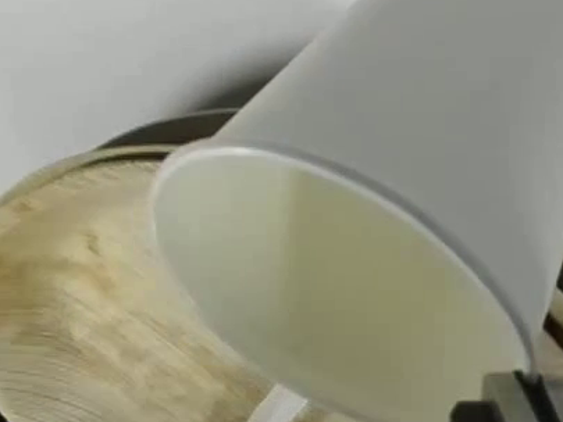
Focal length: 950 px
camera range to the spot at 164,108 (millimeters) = 315
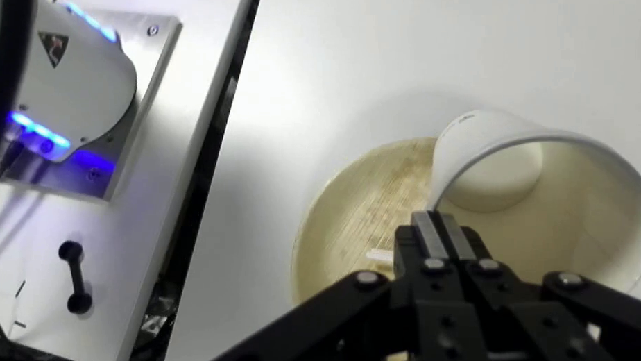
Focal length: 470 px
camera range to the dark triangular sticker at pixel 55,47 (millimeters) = 507
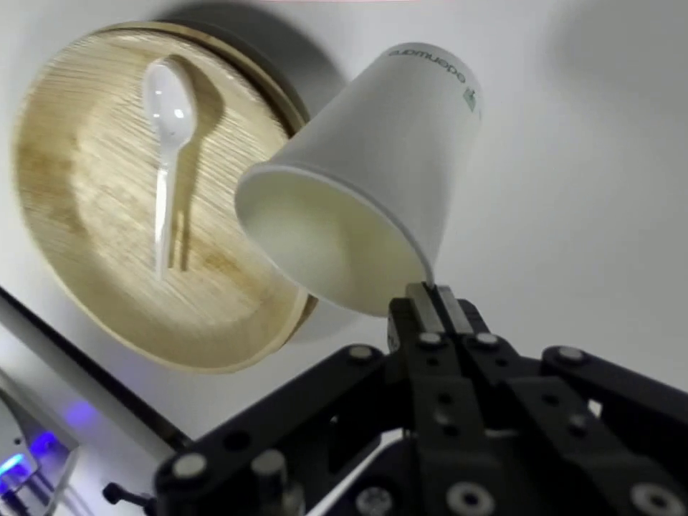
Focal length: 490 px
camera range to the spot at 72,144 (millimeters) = 362
